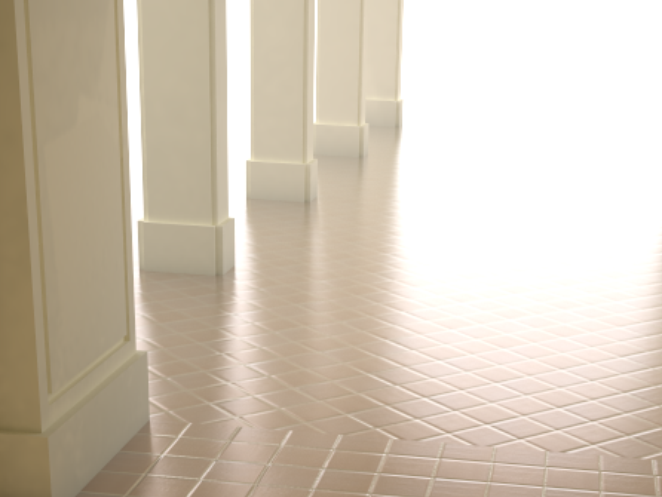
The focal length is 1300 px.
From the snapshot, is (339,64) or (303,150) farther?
(339,64)

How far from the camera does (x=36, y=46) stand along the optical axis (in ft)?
19.9

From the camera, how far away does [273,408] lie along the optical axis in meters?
7.93

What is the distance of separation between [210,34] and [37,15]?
16.5ft

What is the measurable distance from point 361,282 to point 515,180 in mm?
6376

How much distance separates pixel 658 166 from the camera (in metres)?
18.8

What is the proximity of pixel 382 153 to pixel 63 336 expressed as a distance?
13049mm

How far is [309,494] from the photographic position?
6599 millimetres

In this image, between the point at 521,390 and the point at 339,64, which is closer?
the point at 521,390

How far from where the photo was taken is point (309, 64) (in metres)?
14.9

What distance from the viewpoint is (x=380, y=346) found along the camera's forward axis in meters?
9.33

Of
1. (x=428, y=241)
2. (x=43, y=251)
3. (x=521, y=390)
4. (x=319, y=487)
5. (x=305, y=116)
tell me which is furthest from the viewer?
(x=305, y=116)

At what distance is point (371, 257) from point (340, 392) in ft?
13.4

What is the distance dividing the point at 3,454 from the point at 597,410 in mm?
3695

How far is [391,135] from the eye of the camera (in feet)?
69.8

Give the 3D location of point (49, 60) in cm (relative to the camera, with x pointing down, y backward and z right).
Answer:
(-84, -622, -127)

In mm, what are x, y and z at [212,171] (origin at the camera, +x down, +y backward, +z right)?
(-626, -11268, -983)

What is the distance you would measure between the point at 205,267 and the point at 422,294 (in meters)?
1.91

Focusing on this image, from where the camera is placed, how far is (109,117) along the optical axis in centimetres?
701

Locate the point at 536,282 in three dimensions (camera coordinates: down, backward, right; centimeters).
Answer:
(30, -1144, 181)

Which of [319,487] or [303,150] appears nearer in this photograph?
[319,487]

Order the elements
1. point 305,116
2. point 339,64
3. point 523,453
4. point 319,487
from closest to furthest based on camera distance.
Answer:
1. point 319,487
2. point 523,453
3. point 305,116
4. point 339,64

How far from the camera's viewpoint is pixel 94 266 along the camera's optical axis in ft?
22.5
